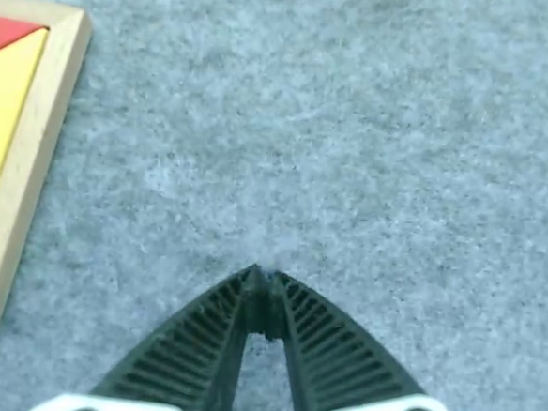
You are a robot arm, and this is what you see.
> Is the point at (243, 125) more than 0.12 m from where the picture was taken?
yes
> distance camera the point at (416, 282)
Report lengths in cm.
14.2 cm
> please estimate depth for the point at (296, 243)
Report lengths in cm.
14.4 cm
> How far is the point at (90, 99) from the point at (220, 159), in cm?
5.1 cm
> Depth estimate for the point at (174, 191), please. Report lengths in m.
0.146 m
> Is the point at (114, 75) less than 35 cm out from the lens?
yes
